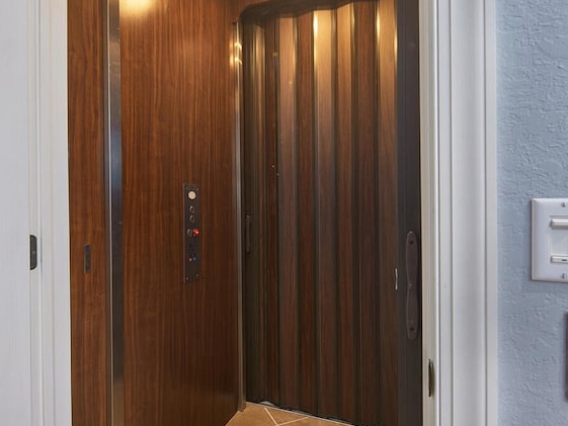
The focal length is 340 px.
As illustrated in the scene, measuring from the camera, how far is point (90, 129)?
44.3 inches

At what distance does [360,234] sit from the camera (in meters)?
1.93

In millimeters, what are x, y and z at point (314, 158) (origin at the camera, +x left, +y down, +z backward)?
(-173, -317, -2002)

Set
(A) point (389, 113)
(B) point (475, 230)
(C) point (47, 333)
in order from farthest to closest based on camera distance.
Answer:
(A) point (389, 113), (C) point (47, 333), (B) point (475, 230)

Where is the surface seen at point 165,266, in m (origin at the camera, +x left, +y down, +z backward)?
(0.51, 0.23, -1.47)

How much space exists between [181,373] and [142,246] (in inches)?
25.7

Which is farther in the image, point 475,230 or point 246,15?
point 246,15

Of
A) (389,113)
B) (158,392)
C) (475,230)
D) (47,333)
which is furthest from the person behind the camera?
(389,113)

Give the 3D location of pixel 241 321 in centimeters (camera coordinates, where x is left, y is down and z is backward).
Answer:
(26, 66, -210)

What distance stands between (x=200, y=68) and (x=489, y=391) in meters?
1.74

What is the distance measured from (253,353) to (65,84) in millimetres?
1753

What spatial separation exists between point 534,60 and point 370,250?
1.49 m

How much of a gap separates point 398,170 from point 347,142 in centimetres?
126

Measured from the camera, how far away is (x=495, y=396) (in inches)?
19.9

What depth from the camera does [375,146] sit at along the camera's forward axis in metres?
1.89

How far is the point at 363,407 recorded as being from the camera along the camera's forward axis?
193 cm

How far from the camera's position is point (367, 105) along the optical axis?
1898 mm

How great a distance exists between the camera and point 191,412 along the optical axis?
164 cm

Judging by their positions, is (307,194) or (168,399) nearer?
(168,399)

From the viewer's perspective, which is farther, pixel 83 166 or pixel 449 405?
pixel 83 166

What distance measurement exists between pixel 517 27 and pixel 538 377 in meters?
0.49

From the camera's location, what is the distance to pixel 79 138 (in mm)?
1084

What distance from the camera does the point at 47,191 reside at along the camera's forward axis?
976 mm
